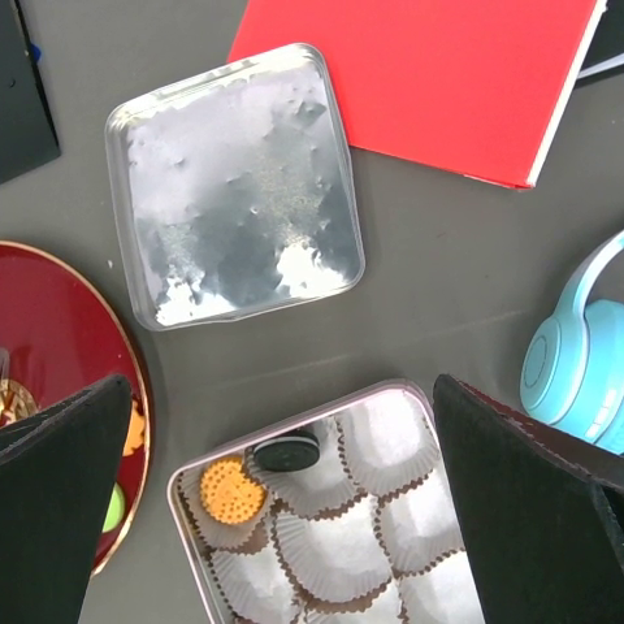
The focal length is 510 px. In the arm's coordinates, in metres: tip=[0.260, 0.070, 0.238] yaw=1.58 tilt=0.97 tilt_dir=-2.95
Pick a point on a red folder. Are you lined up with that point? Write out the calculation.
Red folder: pixel (437, 78)
Going straight down, the gripper lands at: (365, 368)
Error right in the picture ≈ 0.053 m
Error up in the picture ≈ 0.193 m
Picture right, in the arm's axes = (cos(yaw), sin(yaw)) = (cos(1.58), sin(1.58)) = (-0.009, 1.000)
Picture up, in the arm's axes = (-sin(yaw), cos(yaw)) = (-1.000, -0.009)
Move = error right × picture right + error up × picture up = 0.053 × (-0.009, 1.000) + 0.193 × (-1.000, -0.009) = (-0.193, 0.051) m
Goal = tip + move = (0.260, 0.070) + (-0.193, 0.051) = (0.067, 0.121) m
Distance to move = √((-0.193)² + 0.051²) = 0.200 m
Lined up (within 0.02 m)? 0.200 ≥ 0.02, so no
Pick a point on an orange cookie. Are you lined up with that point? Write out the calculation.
Orange cookie: pixel (232, 486)
Going straight down, the gripper lands at: (365, 368)
Error right in the picture ≈ -0.095 m
Error up in the picture ≈ -0.087 m
Picture right, in the arm's axes = (cos(yaw), sin(yaw)) = (cos(1.58), sin(1.58)) = (-0.009, 1.000)
Picture up, in the arm's axes = (-sin(yaw), cos(yaw)) = (-1.000, -0.009)
Move = error right × picture right + error up × picture up = -0.095 × (-0.009, 1.000) + (-0.087) × (-1.000, -0.009) = (0.088, -0.094) m
Goal = tip + move = (0.260, 0.070) + (0.088, -0.094) = (0.348, -0.024) m
Distance to move = √(0.088² + (-0.094)²) = 0.129 m
Lined up (within 0.02 m)? 0.129 ≥ 0.02, so no
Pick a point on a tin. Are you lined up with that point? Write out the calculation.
Tin: pixel (190, 519)
Going straight down, the gripper lands at: (365, 368)
Error right in the picture ≈ -0.119 m
Error up in the picture ≈ -0.107 m
Picture right, in the arm's axes = (cos(yaw), sin(yaw)) = (cos(1.58), sin(1.58)) = (-0.009, 1.000)
Picture up, in the arm's axes = (-sin(yaw), cos(yaw)) = (-1.000, -0.009)
Move = error right × picture right + error up × picture up = -0.119 × (-0.009, 1.000) + (-0.107) × (-1.000, -0.009) = (0.108, -0.118) m
Goal = tip + move = (0.260, 0.070) + (0.108, -0.118) = (0.368, -0.048) m
Distance to move = √(0.108² + (-0.118)²) = 0.160 m
Lined up (within 0.02 m)? 0.160 ≥ 0.02, so no
